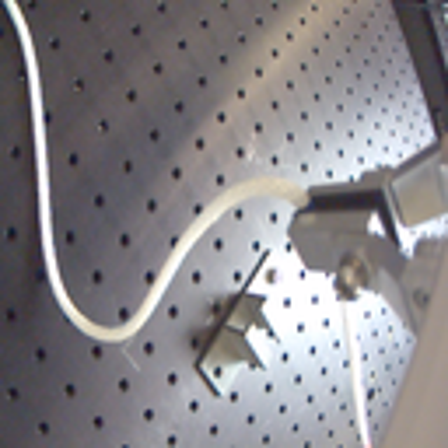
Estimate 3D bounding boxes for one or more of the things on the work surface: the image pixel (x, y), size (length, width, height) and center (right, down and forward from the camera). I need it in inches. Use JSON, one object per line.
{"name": "metal bracket", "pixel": [243, 337], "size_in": [2.5, 2.1, 1.1], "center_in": [0.5, 2.3, 9.9]}

